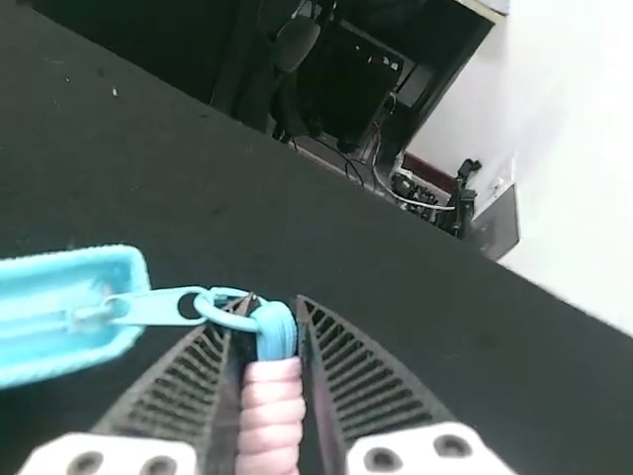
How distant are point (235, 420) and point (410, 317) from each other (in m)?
0.29

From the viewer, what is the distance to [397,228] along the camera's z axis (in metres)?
0.43

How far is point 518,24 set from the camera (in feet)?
4.04

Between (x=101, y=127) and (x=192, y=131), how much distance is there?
0.08m

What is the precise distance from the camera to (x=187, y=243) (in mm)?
342

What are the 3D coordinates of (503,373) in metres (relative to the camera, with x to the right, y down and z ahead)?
(0.157, 0.114, 0.369)

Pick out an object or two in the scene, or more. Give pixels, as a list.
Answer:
- pink coiled cord (270, 396)

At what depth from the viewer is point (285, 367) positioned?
4.56 inches

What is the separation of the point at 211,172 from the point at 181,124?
6.2cm

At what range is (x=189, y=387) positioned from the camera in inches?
3.54

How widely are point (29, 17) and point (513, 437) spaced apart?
22.30 inches

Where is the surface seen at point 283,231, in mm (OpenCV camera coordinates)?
(-24, -2, 380)

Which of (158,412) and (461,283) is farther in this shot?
(461,283)

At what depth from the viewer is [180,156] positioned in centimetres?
39.2

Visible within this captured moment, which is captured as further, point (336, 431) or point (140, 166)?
point (140, 166)

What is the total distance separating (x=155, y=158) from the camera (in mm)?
381

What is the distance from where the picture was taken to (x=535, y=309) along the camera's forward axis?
1.393ft

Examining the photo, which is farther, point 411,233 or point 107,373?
point 411,233
